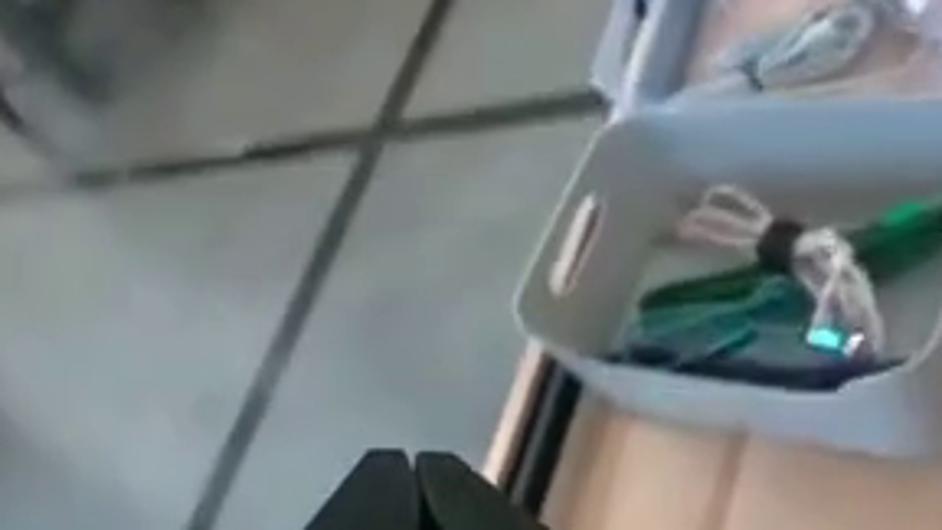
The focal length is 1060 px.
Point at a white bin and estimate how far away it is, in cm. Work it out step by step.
Location: (832, 158)
Edge pixels: (768, 99), (768, 433)
Size in pixels = 433 - 99 = 334 px
Physical size ~ 15.5 cm
Distance = focal length * physical size / size in pixels = 1060 * 15.5 / 334 = 49.2 cm
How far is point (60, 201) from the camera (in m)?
3.494
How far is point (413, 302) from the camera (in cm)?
212.8
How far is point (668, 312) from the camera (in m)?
0.540
